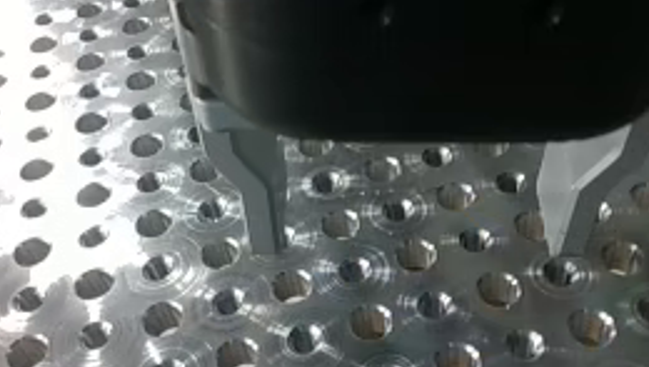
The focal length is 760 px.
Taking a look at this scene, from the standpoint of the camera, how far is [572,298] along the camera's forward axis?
15.7 cm

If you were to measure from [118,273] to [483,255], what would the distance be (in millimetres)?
83

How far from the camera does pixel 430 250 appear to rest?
0.170m

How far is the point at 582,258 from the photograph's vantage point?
16.3 centimetres

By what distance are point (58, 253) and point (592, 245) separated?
123 millimetres

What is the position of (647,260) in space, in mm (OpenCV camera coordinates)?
(70, 17, 161)

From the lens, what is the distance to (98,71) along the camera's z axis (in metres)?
0.230

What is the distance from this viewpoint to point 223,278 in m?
0.171

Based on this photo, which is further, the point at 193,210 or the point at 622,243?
the point at 193,210

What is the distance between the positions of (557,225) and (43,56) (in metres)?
0.163

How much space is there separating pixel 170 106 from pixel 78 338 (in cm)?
7.4

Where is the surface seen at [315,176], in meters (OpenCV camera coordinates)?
(-0.002, -0.002, 0.190)

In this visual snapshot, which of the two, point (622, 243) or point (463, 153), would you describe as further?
point (463, 153)

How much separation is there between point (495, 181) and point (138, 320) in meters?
0.088

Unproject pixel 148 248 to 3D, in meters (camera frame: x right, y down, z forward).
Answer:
(-0.041, 0.015, 0.180)

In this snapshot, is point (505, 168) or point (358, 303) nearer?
point (358, 303)

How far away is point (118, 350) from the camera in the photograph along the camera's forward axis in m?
0.162

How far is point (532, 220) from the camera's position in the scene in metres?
0.173

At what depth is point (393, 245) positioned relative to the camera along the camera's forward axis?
172mm

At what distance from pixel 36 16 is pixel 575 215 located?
187mm

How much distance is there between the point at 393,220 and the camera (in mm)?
177
